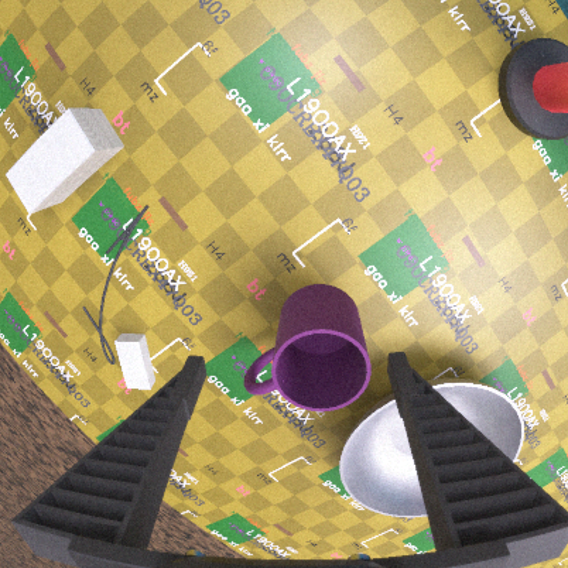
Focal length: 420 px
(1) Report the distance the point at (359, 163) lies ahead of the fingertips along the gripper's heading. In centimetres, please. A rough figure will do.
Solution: 19 centimetres.
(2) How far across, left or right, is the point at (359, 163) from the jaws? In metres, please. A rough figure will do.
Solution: 0.05 metres right.
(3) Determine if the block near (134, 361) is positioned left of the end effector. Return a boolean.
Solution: True
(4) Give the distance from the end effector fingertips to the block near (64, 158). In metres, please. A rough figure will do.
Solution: 0.24 metres.
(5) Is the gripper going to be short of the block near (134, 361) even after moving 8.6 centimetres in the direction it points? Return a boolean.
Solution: True
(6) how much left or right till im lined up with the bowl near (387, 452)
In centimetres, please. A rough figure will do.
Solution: 9 centimetres right.
